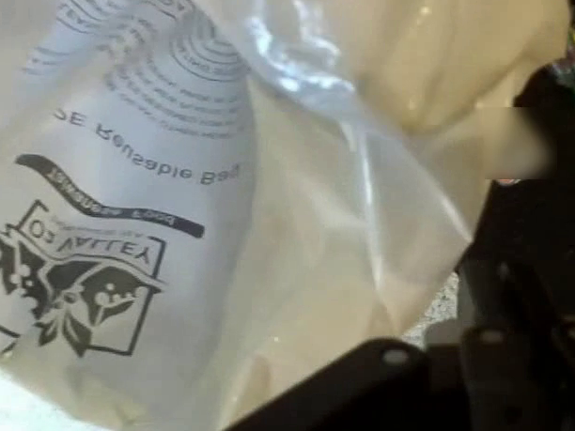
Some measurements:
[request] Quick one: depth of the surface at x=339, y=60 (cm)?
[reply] 14.4 cm
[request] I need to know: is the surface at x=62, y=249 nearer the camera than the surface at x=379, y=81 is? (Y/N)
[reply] N
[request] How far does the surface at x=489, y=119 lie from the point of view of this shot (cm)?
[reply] 16.5 cm
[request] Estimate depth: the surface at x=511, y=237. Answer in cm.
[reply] 58.0 cm
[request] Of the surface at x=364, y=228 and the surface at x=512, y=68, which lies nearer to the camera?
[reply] The surface at x=512, y=68
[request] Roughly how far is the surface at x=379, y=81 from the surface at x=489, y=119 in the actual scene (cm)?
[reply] 3.5 cm
